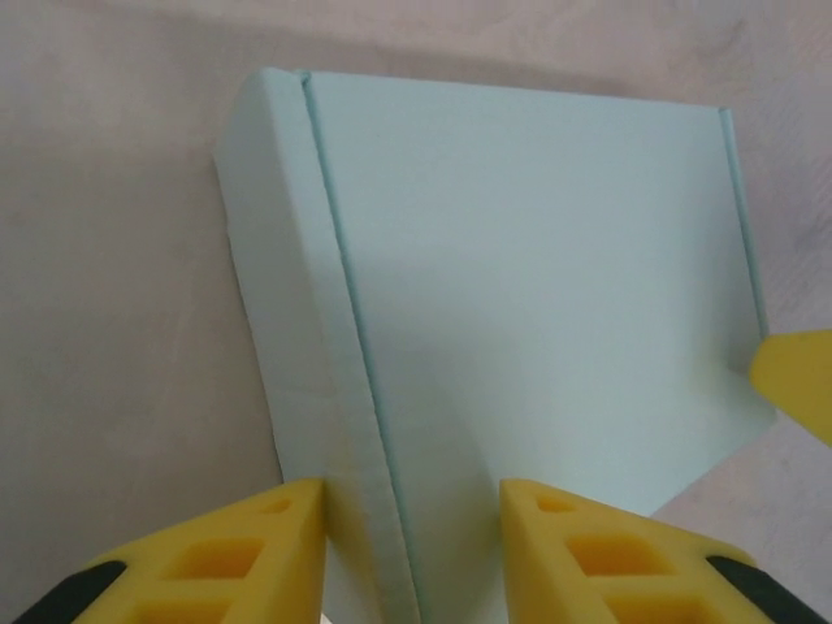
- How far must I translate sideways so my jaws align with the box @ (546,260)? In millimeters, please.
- right: 29mm
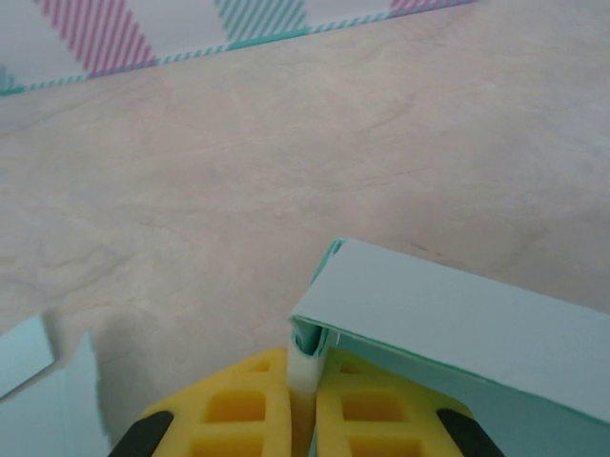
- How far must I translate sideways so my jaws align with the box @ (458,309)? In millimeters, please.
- right: 28mm
